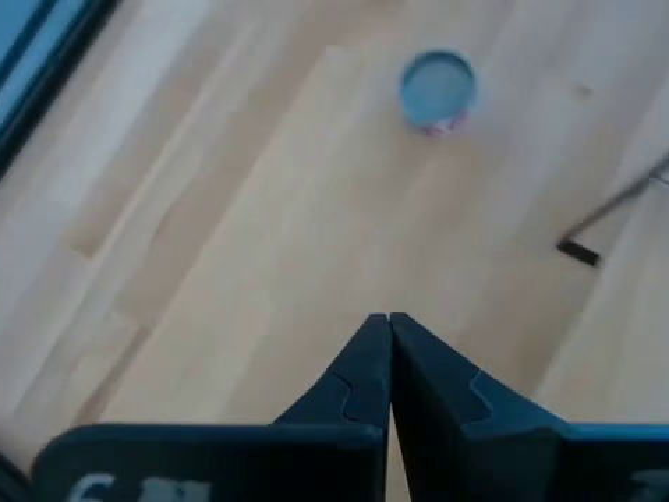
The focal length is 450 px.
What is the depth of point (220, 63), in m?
0.45
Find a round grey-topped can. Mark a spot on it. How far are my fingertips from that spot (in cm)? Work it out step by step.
Where the fingertips would meet: at (382, 334), depth ~ 11.0 cm
Round grey-topped can: at (438, 82), depth ~ 38.3 cm
Ahead = object depth - fingertip depth = 38.3 - 11.0 = 27.3 cm
Right of the fingertips ~ 7.3 cm
Down from the fingertips ~ -16.6 cm
Distance = sqrt(ahead**2 + right**2 + down**2) = sqrt(27.3**2 + 7.3**2 + (-16.6)**2) = 32.8 cm
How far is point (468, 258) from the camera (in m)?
0.38
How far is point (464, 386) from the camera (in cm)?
6.8
